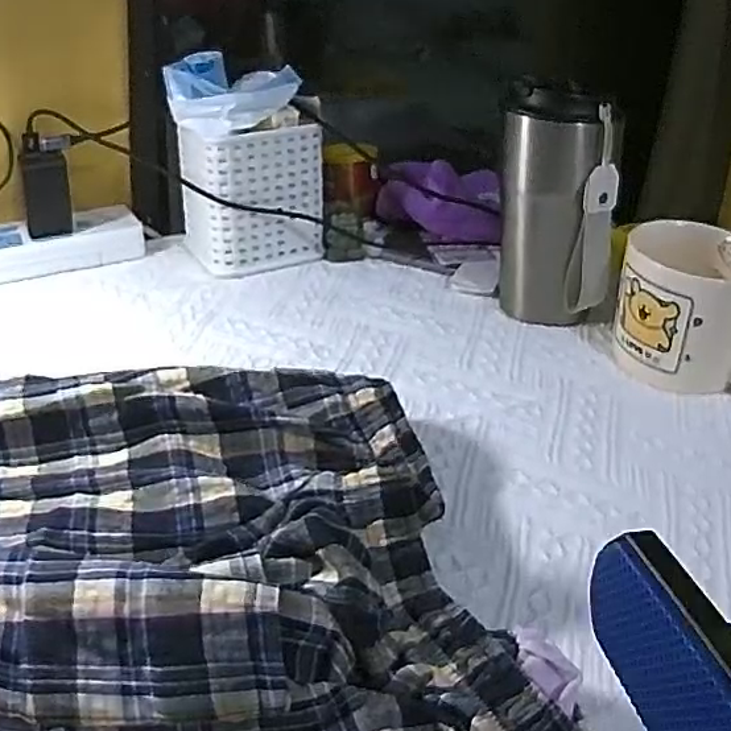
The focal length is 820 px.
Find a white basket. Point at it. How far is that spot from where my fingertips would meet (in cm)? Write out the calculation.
Where the fingertips would meet: pixel (260, 530), depth: about 12.9 cm
White basket: pixel (271, 169), depth: about 61.1 cm
Ahead = object depth - fingertip depth = 61.1 - 12.9 = 48.2 cm
Right of the fingertips: about 1.2 cm
Down from the fingertips: about -14.0 cm
Distance = sqrt(ahead^2 + right^2 + down^2) = sqrt(48.2^2 + 1.2^2 + (-14.0)^2) = 50.2 cm
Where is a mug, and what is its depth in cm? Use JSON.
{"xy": [696, 288], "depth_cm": 43.3}
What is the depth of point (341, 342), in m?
0.541
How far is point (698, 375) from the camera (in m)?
0.454
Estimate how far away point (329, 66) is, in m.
0.719
